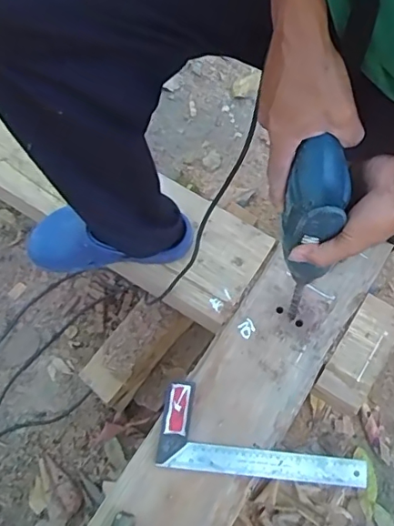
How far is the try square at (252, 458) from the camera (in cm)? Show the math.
Opposite edges: (158, 441), (367, 465)
Physical size ~ 30.8 cm
Size in pixels = sqrt((367 - 158)**2 + (465 - 441)**2) = 210 px
Focal length ~ 510 px
Depth = focal length * physical size / size in pixels = 510 * 30.8 / 210 = 74.8 cm
